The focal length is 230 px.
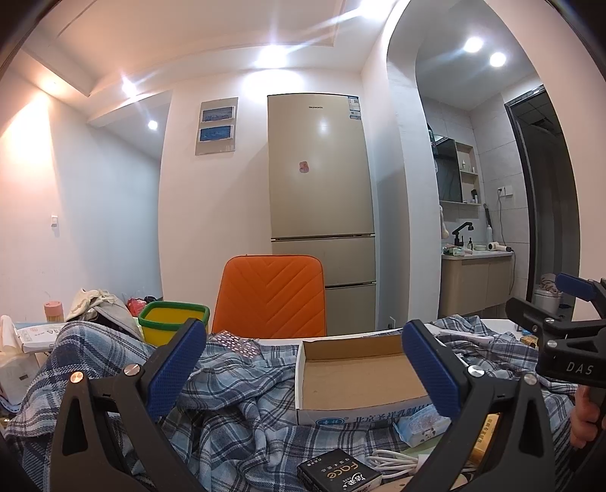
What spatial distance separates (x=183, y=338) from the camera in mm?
85

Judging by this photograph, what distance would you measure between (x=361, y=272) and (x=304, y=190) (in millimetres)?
497

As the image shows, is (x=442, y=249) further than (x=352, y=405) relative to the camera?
Yes

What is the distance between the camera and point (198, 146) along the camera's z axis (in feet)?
5.047

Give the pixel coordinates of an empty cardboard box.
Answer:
(359, 374)

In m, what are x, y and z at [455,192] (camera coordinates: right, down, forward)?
(1.321, -0.516, 1.638)

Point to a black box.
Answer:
[338,474]

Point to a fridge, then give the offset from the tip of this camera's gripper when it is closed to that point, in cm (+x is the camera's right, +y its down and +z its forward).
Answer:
(321, 212), offset (9.6, -22.9, 98.9)

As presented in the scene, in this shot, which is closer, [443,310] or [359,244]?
[359,244]

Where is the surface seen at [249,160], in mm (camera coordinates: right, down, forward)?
(-386, -671, 1571)

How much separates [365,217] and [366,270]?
272mm

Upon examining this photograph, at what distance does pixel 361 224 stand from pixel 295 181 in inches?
15.29

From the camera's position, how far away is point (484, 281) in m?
1.274

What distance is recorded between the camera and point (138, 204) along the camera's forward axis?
266.1 cm

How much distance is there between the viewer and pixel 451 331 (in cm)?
42.2

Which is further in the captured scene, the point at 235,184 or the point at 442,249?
the point at 235,184

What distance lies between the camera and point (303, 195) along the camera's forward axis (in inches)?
43.67

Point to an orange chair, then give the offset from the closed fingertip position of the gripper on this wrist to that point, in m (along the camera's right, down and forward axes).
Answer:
(270,294), offset (-0.097, 0.094, 0.576)

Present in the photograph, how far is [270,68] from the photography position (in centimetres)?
152.7

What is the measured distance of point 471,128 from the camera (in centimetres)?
167.0

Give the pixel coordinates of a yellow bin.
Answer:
[174,322]

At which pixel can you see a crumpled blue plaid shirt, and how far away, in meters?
[234,397], 0.232 meters

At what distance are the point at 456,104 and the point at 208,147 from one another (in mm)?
2396
